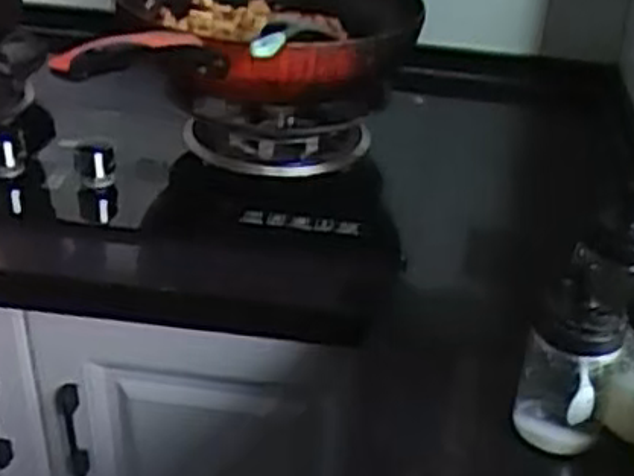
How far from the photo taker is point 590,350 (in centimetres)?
59.5

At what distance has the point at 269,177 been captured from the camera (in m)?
0.945

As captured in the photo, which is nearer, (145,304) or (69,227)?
(145,304)

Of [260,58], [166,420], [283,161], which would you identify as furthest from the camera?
[283,161]

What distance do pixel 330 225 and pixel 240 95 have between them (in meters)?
0.146

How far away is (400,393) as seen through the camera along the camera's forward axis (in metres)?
0.823

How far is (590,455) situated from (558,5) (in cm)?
91.4

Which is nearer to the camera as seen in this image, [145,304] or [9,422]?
[145,304]

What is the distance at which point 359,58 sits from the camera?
0.896 m

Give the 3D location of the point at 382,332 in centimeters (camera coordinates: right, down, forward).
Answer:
(5.5, 8.0, 78.0)

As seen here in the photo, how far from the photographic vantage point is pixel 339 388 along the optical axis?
0.824 meters

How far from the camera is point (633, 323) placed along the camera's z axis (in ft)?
2.035

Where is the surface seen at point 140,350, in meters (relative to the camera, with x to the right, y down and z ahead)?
(-0.152, 0.097, 0.809)

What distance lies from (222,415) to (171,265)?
5.72 inches

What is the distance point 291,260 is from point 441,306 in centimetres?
16.3

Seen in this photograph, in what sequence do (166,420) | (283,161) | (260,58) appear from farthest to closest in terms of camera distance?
1. (283,161)
2. (166,420)
3. (260,58)

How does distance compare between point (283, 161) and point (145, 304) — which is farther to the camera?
point (283, 161)

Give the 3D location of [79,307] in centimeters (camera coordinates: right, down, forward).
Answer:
(-19.7, 5.8, 78.4)

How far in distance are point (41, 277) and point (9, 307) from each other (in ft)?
0.128

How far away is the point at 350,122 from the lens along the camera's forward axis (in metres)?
0.953

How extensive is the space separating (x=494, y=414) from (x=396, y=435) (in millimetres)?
96

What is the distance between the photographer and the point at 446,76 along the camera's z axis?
4.235ft

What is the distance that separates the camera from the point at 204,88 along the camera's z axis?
84.1cm
